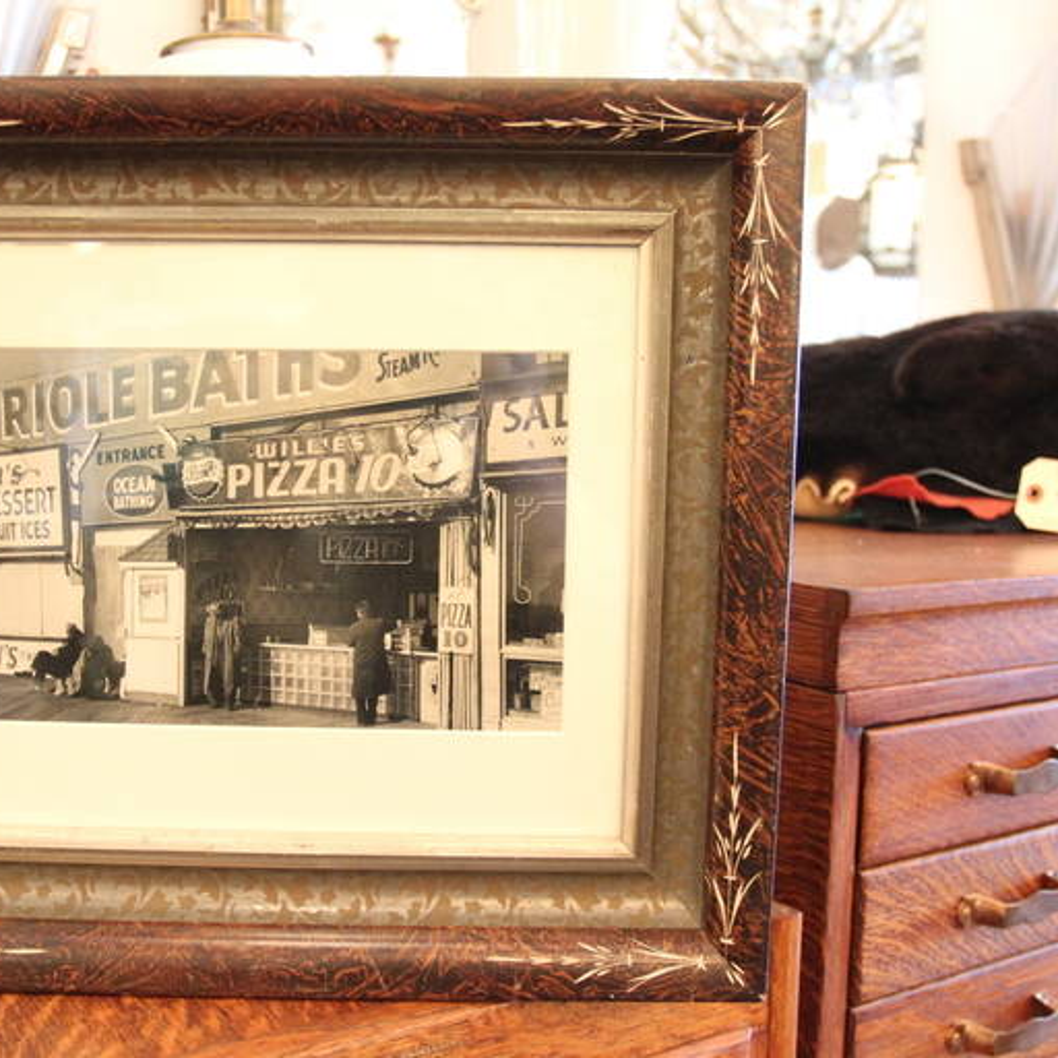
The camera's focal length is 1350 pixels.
Operator: Please compare the point at (201,870) and the red fabric item and say which is nearer to the camera.
Robot: The point at (201,870).
Operator: Compute the depth of the point at (54,118) in camera coordinates.
Robot: 603 mm.
Operator: Is the point at (577,3) more than 990 mm from where the picture was taken? Reply YES or NO.
Robot: NO.
Operator: In this picture, how far from the camera is the point at (670,751)?
Robot: 652 mm.
Operator: Compute the norm of the vector from the red fabric item at pixel (937,499) to the point at (670,751).
Robot: 593 mm.
